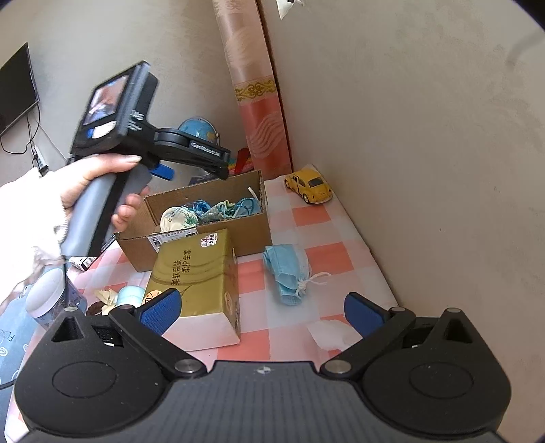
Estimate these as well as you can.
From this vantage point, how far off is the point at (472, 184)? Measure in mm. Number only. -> 111
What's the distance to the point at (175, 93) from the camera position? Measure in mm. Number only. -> 1088
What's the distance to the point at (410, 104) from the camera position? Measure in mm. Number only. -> 152
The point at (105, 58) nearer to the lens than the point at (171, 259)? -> nope
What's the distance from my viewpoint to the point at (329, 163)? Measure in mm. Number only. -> 434
